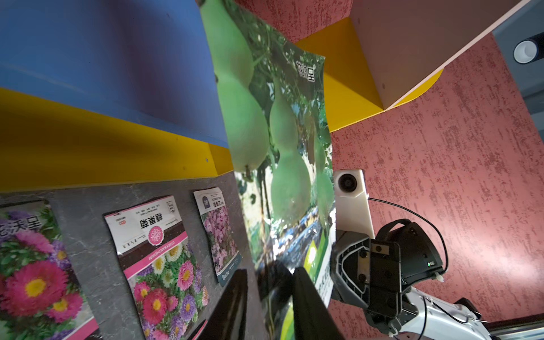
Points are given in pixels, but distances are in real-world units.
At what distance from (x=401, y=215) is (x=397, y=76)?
551mm

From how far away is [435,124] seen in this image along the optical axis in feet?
2.203

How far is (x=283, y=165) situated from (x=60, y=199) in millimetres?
215

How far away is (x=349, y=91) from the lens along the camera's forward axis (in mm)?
396

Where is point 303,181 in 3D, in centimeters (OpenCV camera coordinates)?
(1.9, 0.7, 10.8)

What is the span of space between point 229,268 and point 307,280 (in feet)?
1.160

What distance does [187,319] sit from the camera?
26.1 cm

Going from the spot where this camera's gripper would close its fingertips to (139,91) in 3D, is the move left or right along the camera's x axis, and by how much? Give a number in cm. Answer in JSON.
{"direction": "left", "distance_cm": 7.3}

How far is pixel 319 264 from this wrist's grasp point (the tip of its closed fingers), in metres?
0.047

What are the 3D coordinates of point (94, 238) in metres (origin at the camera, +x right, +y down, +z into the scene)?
(-0.175, 0.065, 0.190)

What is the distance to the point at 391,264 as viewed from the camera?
0.652 ft

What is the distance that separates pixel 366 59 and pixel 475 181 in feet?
2.003

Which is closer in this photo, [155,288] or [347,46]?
[155,288]

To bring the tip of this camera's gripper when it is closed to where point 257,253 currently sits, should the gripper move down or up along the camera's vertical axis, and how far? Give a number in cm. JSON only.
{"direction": "up", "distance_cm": 1.9}

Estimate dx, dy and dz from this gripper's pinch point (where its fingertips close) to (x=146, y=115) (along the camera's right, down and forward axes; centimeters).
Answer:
(-6.9, -7.8, 1.2)

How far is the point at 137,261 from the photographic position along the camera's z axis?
8.67 inches

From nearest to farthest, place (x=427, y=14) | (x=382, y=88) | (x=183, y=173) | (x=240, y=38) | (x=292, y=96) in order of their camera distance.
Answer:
(x=240, y=38) → (x=292, y=96) → (x=427, y=14) → (x=183, y=173) → (x=382, y=88)

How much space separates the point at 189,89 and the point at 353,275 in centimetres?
22.6

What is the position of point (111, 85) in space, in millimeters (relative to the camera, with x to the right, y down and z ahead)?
(-75, -37, 90)

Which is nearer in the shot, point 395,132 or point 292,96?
point 292,96

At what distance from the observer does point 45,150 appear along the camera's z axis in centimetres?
17.0

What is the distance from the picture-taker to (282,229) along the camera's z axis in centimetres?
9.1

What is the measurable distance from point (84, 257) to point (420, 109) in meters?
0.915

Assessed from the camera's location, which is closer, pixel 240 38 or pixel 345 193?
pixel 240 38

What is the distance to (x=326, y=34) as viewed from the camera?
40.9 centimetres

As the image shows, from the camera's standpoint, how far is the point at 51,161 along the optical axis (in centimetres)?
17.2

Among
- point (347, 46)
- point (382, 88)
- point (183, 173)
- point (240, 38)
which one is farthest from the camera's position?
point (347, 46)
